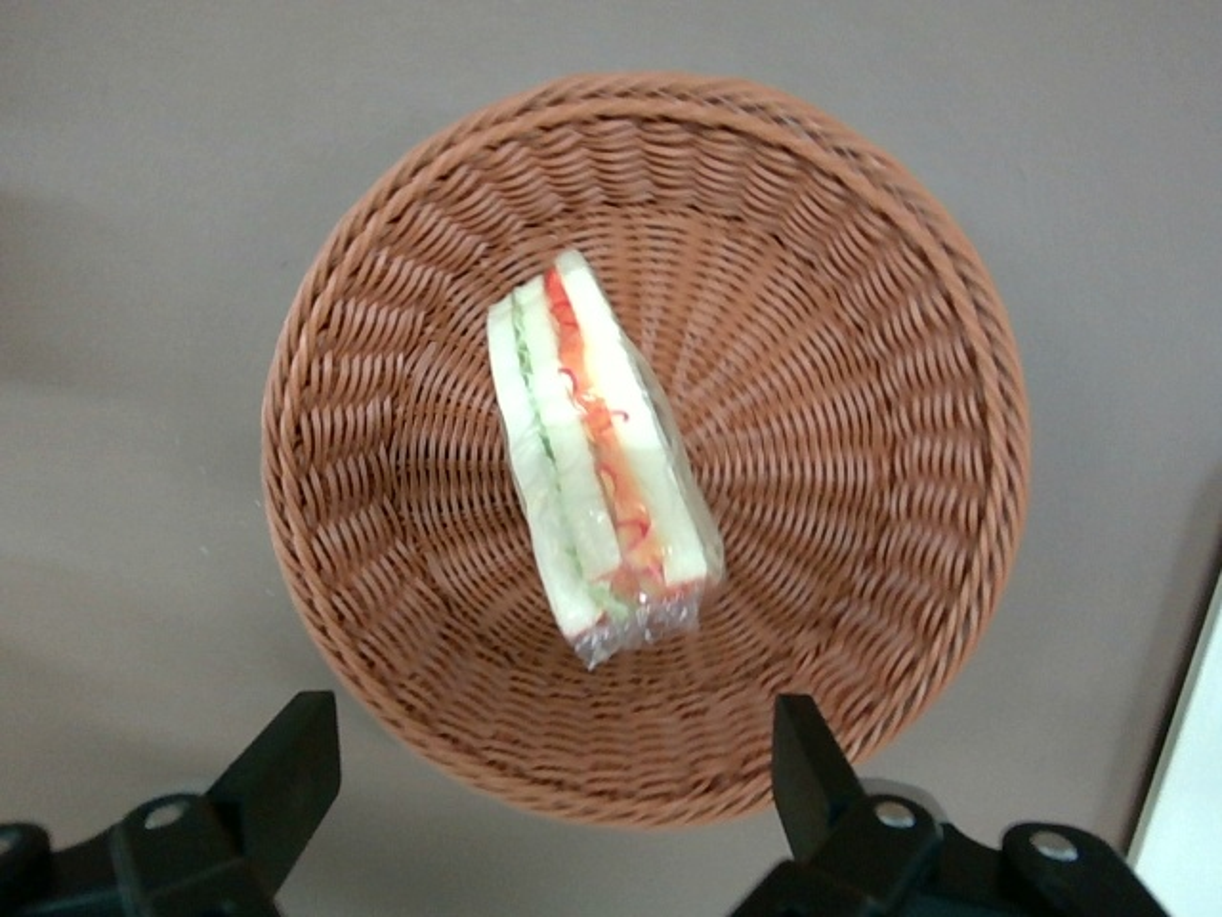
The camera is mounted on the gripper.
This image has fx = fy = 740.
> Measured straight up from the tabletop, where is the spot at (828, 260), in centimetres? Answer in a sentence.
It's 1.9 centimetres up.
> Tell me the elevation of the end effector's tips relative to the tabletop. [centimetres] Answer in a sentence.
The drop is 17.9 centimetres.
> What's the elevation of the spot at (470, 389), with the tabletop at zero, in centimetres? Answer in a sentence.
It's 1.6 centimetres up.
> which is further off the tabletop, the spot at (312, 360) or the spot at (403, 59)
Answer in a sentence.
The spot at (312, 360) is higher.
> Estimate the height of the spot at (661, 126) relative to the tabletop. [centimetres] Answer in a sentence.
It's 5.0 centimetres up.
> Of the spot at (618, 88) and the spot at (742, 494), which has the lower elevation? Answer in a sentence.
It's the spot at (742, 494).
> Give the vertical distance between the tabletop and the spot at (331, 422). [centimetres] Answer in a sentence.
Its height is 3.8 centimetres.
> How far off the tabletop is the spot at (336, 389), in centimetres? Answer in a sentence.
It's 3.8 centimetres up.
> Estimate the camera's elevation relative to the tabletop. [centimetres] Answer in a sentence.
It's 33.1 centimetres up.
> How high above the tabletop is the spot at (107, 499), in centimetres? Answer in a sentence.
It's 0.0 centimetres up.
